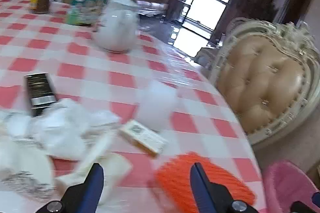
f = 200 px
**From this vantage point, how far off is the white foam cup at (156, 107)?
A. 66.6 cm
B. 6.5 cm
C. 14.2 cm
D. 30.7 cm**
D. 30.7 cm

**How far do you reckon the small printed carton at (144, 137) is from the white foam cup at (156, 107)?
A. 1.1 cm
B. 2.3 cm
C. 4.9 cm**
C. 4.9 cm

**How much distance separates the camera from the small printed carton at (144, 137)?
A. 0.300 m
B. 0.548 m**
A. 0.300 m

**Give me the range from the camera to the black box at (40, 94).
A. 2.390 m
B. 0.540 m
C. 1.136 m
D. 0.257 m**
D. 0.257 m

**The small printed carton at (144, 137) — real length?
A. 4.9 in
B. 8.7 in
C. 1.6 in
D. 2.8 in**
D. 2.8 in

